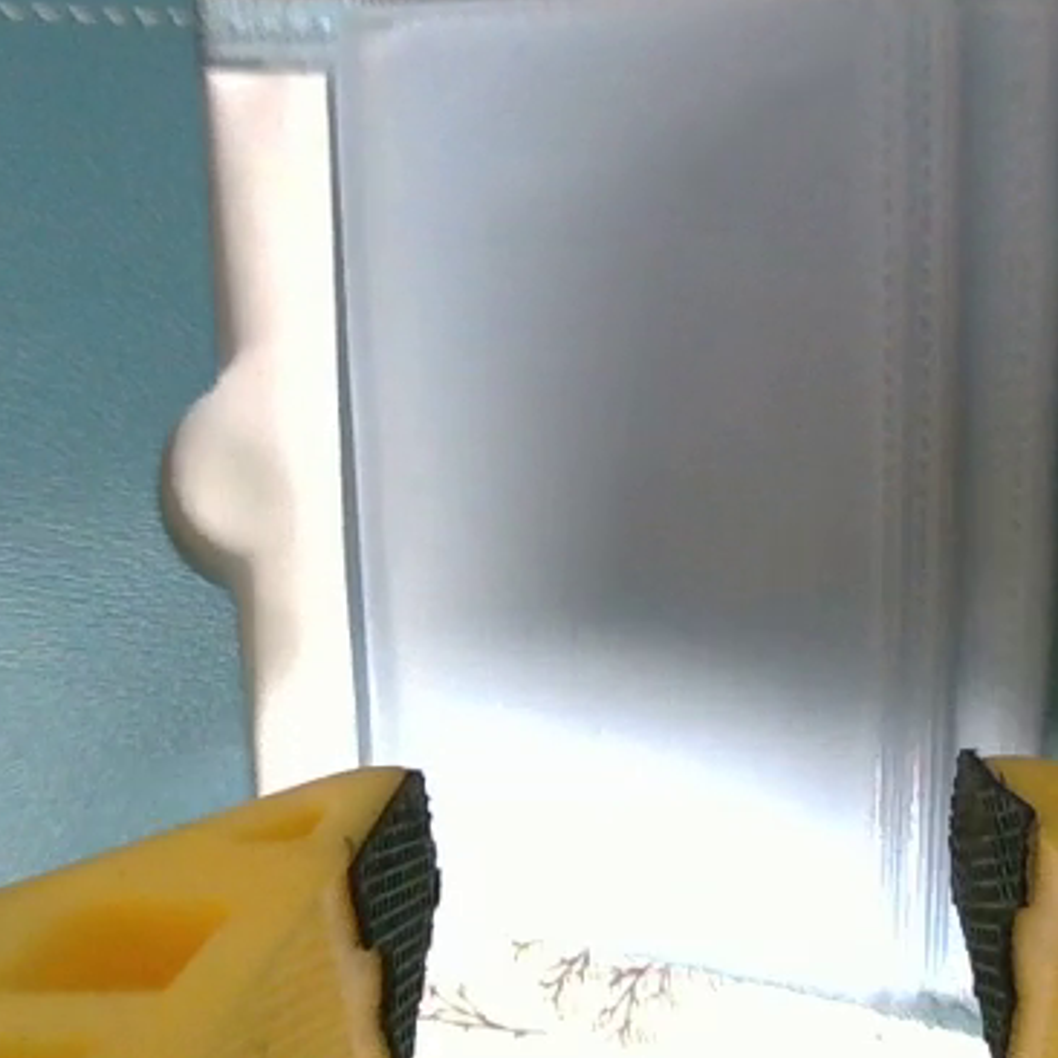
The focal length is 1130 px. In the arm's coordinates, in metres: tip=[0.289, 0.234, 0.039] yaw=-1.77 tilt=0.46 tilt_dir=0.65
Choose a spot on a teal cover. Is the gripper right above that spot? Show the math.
Teal cover: pixel (39, 252)
Going straight down, the gripper lands at: (748, 734)
Gap right in the picture ≈ -0.071 m
Gap up in the picture ≈ 0.047 m
Picture right, in the arm's axes = (cos(yaw), sin(yaw)) = (cos(-1.77), sin(-1.77)) = (-0.198, -0.980)
Picture up, in the arm's axes = (-sin(yaw), cos(yaw)) = (0.980, -0.198)
Move = gap right × picture right + gap up × picture up = -0.071 × (-0.198, -0.980) + 0.047 × (0.980, -0.198) = (0.060, 0.060) m
Target = tip + move = (0.289, 0.234) + (0.060, 0.060) = (0.349, 0.294) m
Length of the move = √(0.060² + 0.060²) = 0.085 m
Lined up (within 0.02 m)? 0.085 ≥ 0.02, so no
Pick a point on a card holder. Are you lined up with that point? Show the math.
Card holder: pixel (700, 252)
Going straight down, the gripper lands at: (748, 734)
Gap right in the picture ≈ -0.003 m
Gap up in the picture ≈ 0.045 m
Picture right, in the arm's axes = (cos(yaw), sin(yaw)) = (cos(-1.77), sin(-1.77)) = (-0.198, -0.980)
Picture up, in the arm's axes = (-sin(yaw), cos(yaw)) = (0.980, -0.198)
Move = gap right × picture right + gap up × picture up = -0.003 × (-0.198, -0.980) + 0.045 × (0.980, -0.198) = (0.045, -0.006) m
Target = tip + move = (0.289, 0.234) + (0.045, -0.006) = (0.334, 0.228) m
Length of the move = √(0.045² + (-0.006)²) = 0.045 m
Lined up (within 0.02 m)? 0.045 ≥ 0.02, so no
